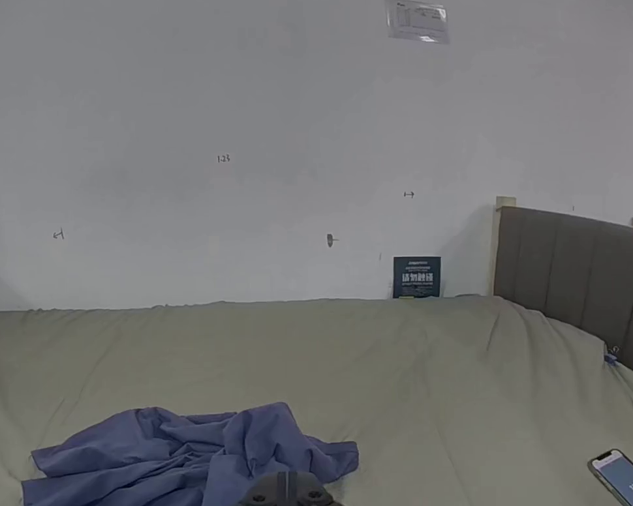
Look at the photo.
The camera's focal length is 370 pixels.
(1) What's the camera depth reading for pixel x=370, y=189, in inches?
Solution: 48.7 inches.
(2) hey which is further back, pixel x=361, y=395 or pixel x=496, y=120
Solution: Pixel x=496, y=120.
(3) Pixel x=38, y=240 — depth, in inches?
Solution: 45.0 inches.
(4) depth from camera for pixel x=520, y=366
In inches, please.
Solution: 25.5 inches.
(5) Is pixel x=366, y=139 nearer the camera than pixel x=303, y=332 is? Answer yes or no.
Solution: No.
